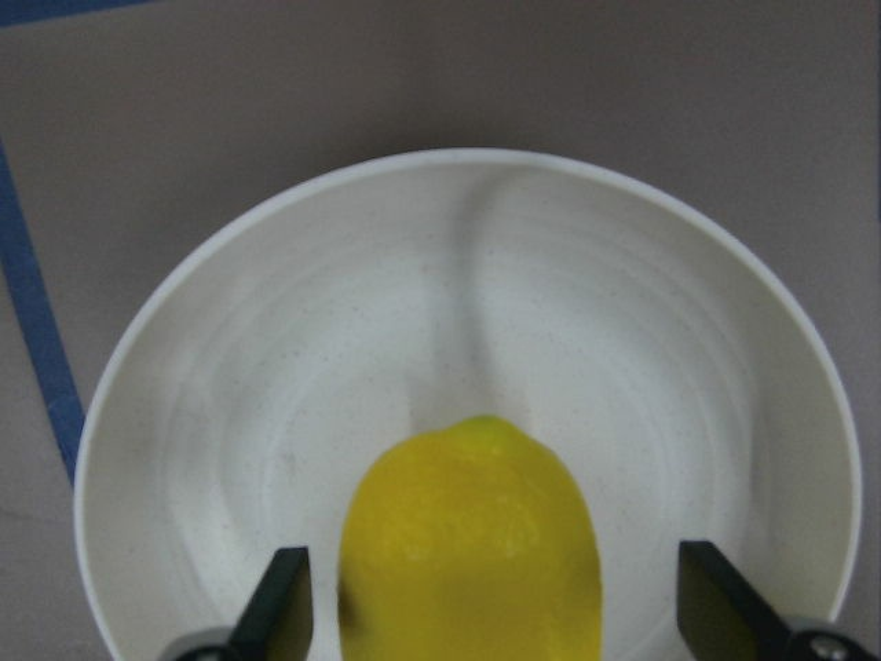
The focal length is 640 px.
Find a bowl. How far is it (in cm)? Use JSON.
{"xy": [405, 295], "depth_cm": 17.0}
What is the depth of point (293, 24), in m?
0.157
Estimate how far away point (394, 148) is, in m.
0.165
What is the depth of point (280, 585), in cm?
12.8
